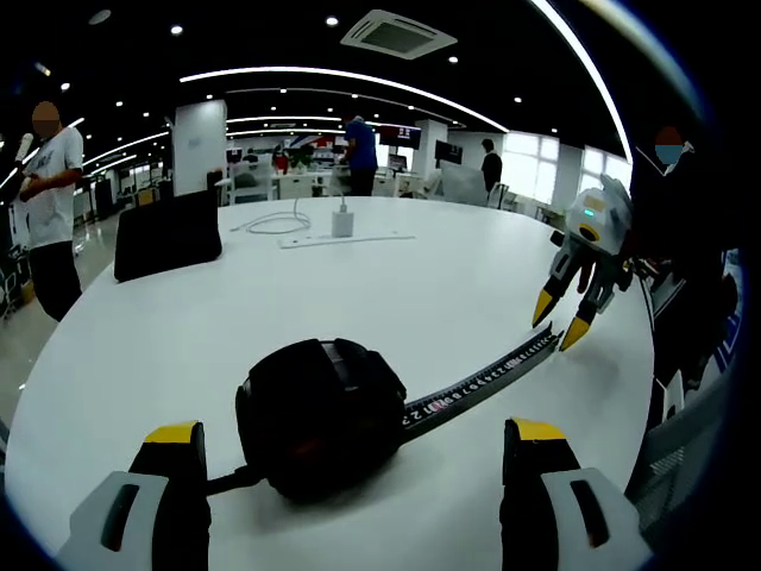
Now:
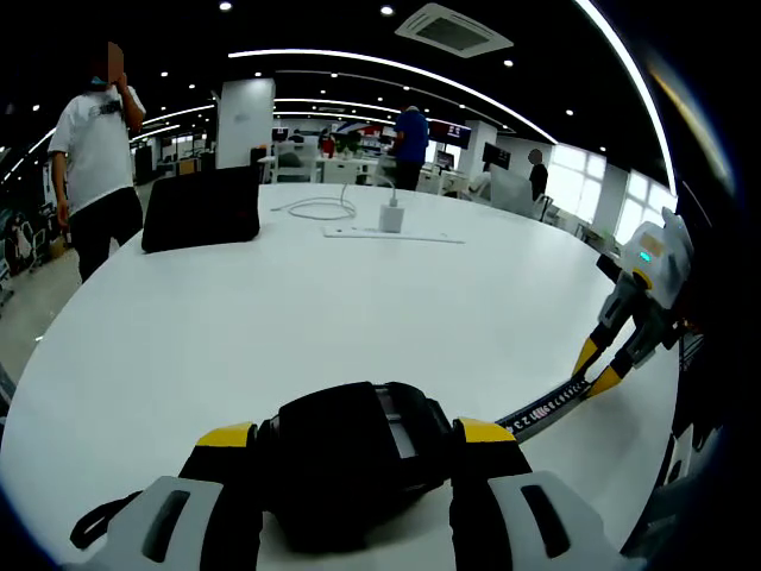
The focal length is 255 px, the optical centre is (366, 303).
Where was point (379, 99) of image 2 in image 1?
[329, 110]
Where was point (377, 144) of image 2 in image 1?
[330, 155]
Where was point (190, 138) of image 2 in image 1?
[147, 168]
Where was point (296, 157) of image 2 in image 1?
[252, 177]
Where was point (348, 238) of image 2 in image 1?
[305, 247]
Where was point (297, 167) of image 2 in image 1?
[253, 186]
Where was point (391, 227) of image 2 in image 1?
[344, 232]
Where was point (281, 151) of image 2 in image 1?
[236, 172]
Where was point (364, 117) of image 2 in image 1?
[316, 129]
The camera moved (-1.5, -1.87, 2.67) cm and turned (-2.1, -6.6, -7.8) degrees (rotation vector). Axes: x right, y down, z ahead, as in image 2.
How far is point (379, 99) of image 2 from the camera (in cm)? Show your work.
Same point in image 1: (329, 110)
Lens distortion: too large to triangulate
Estimated depth: about 469.4 cm
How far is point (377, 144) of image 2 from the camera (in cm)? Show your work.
Same point in image 1: (330, 155)
Lens distortion: too large to triangulate
Estimated depth: about 471.9 cm
